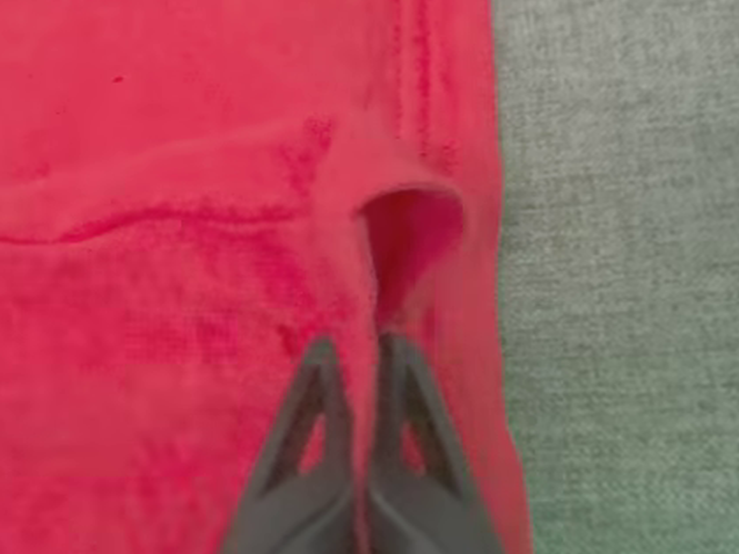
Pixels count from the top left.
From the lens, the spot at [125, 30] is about 0.154 meters away.
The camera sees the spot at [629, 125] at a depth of 0.138 meters.
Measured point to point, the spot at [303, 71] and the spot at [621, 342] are 0.065 meters apart.
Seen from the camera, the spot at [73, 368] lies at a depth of 0.133 meters.
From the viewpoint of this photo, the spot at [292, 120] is 0.132 meters away.
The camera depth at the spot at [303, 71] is 0.140 meters.
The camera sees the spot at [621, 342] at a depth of 0.126 meters.
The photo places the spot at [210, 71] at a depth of 0.144 meters.
